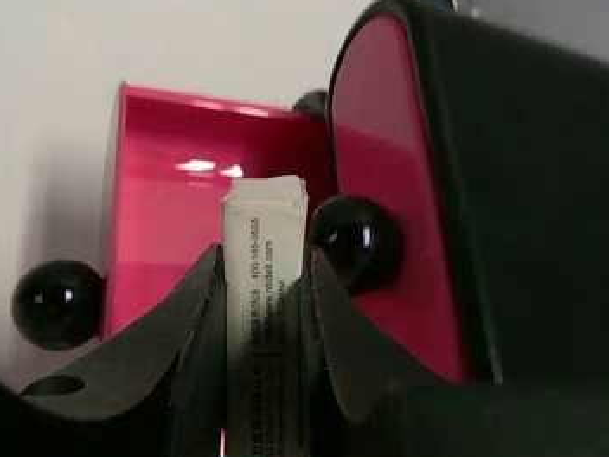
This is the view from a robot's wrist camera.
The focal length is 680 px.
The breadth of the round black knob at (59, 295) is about 2.7 cm.
